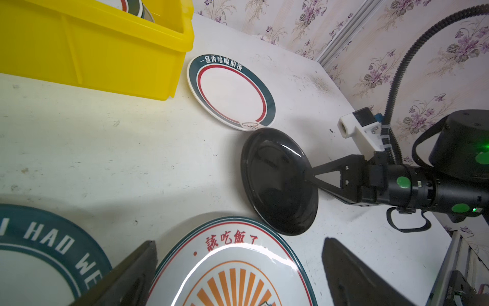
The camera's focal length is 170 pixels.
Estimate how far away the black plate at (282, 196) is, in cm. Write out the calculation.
Real size ~ 15.4 cm
Opposite edges: (264, 128), (293, 234)
Size in pixels = sqrt((293 - 264)**2 + (234 - 128)**2) = 110 px
Distance from the camera = focal length * real size / size in pixels = 170 * 15.4 / 110 = 23.8 cm
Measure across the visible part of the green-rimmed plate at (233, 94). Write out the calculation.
Real size ~ 17.6 cm
Opposite edges: (191, 60), (270, 125)
Size in pixels = sqrt((270 - 191)**2 + (125 - 60)**2) = 102 px
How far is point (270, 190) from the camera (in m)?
0.256
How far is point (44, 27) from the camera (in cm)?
14.6
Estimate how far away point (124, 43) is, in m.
0.170
